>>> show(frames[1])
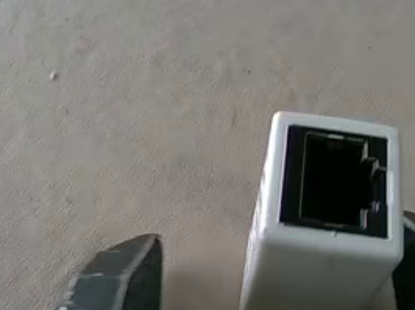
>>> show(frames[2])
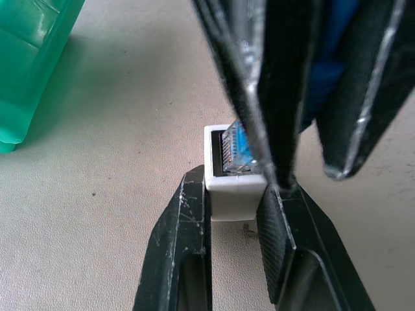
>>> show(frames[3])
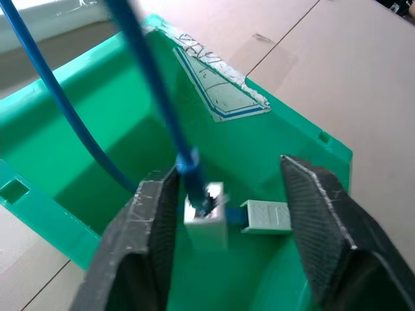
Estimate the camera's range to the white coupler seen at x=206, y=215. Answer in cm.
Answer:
Approximately 10.1cm.
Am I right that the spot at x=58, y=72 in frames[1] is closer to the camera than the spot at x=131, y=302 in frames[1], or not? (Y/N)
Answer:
N.
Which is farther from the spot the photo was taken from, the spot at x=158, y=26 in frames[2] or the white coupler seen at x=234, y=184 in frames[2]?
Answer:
the spot at x=158, y=26 in frames[2]
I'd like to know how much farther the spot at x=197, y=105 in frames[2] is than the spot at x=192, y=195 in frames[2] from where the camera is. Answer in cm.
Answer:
It's 5.0cm farther away.
